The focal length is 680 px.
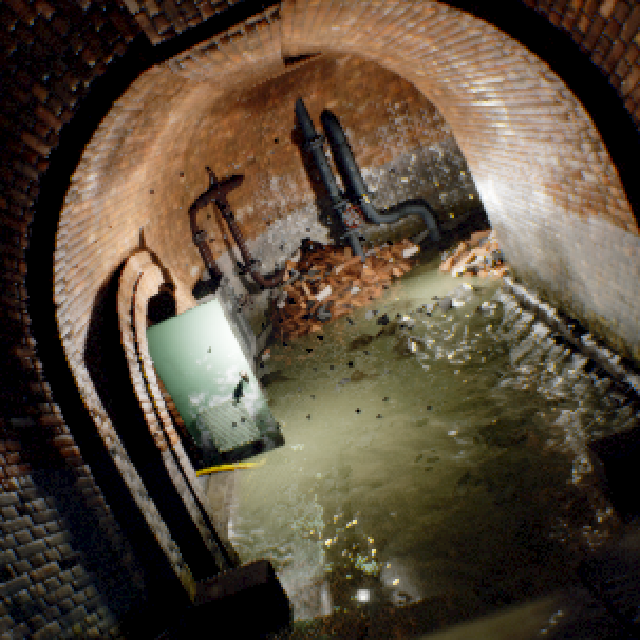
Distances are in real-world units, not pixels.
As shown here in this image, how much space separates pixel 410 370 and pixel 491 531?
136 inches

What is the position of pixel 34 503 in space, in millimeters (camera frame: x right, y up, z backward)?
(-1881, -1207, -4238)

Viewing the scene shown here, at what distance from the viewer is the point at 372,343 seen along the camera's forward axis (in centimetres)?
1078

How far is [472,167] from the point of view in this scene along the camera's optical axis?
9.68 m

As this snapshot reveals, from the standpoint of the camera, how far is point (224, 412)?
8448 mm

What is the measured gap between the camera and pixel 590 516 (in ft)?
19.5

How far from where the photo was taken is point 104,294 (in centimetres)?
654

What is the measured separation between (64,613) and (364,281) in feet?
32.5

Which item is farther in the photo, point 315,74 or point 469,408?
point 315,74

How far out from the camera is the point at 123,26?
4.07 m

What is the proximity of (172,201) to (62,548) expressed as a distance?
22.6 ft

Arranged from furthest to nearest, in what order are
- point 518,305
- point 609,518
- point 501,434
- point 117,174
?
point 518,305 → point 501,434 → point 117,174 → point 609,518

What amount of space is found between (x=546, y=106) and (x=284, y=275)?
7.96 m

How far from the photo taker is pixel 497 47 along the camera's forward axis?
5278 mm

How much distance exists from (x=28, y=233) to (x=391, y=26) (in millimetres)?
3649

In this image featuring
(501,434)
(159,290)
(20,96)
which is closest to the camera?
(20,96)

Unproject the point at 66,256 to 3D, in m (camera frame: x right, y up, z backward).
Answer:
(-2.07, 0.51, -5.29)

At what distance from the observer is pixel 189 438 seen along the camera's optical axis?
8592 mm

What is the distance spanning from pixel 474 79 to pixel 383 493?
14.5 feet

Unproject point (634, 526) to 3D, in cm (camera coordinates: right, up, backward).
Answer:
(232, -156, -531)

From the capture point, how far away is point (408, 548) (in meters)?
6.65

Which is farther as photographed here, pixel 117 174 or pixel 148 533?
pixel 117 174

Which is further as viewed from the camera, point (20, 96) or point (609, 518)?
point (609, 518)
